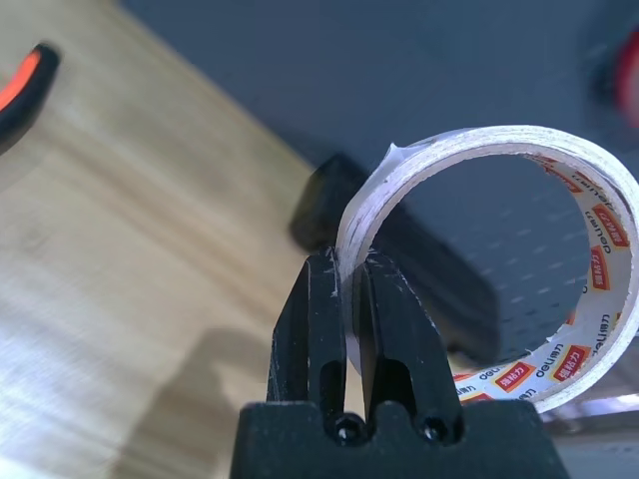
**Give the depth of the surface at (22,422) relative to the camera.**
0.139 meters

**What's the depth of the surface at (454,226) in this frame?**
0.313 meters

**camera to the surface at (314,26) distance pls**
0.237 meters

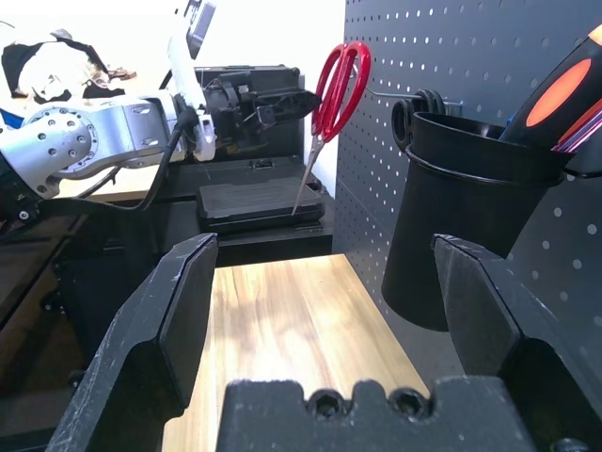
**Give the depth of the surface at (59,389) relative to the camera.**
1.086 meters

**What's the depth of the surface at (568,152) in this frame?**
0.174 meters

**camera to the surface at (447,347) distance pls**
0.376 meters

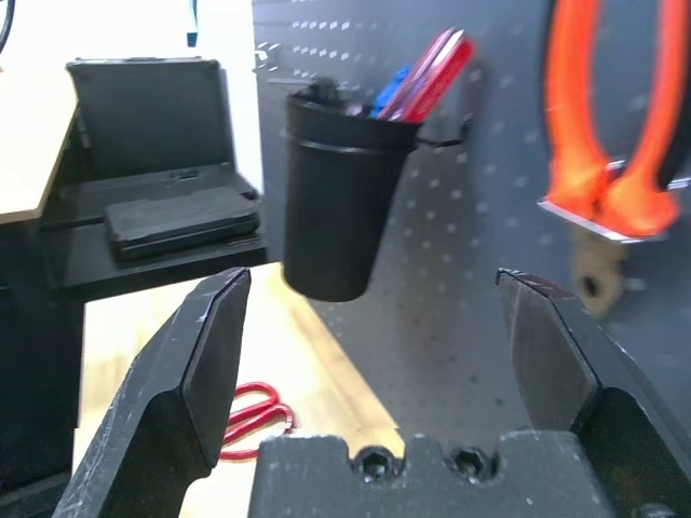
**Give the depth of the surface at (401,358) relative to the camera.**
0.397 meters

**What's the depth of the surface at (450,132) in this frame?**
0.279 meters

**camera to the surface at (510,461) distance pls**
0.057 meters

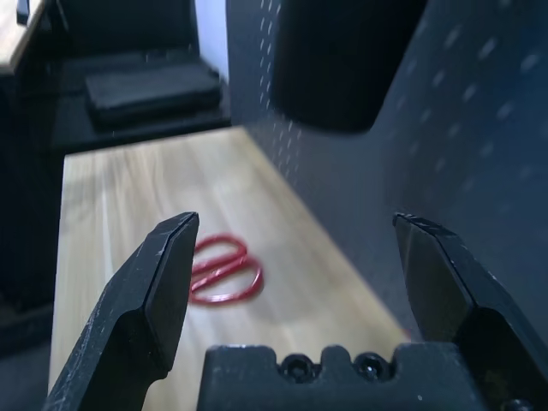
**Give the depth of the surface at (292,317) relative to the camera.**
0.316 meters

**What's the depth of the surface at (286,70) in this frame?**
0.167 meters

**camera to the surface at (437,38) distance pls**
0.207 meters

